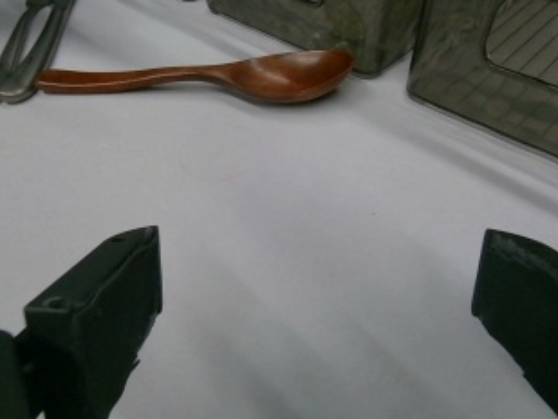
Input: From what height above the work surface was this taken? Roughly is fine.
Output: 0.13 m.
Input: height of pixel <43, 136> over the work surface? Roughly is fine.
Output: 0.00 m.
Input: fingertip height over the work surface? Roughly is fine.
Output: 0.03 m.
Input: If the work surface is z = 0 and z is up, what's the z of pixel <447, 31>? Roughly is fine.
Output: 0.04 m.
